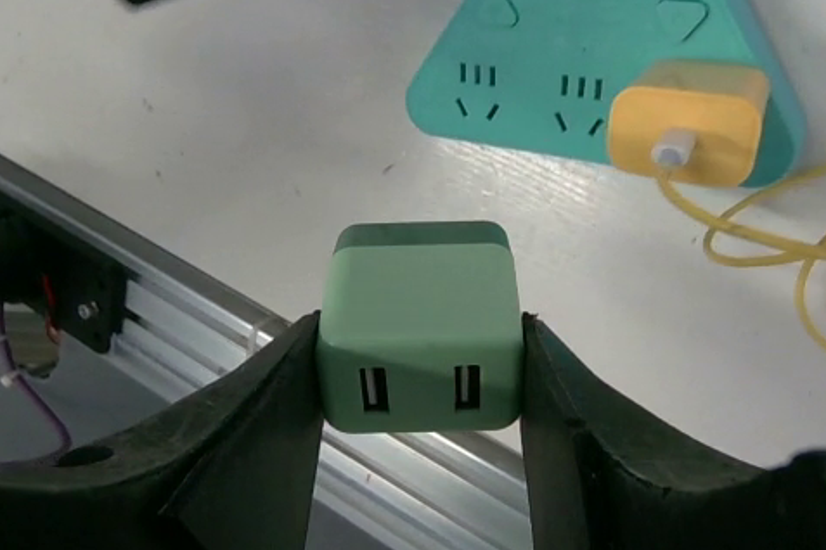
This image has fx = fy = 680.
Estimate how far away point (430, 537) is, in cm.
38.1
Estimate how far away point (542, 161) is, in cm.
29.8
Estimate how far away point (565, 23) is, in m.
0.24
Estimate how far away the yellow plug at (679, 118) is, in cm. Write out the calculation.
Physical size ~ 4.2 cm
Edge pixels: (612, 108), (761, 131)
Size in pixels = sqrt((761 - 612)**2 + (131 - 108)**2) = 151 px
Depth = focal length * physical size / size in pixels = 680 * 4.2 / 151 = 18.9 cm
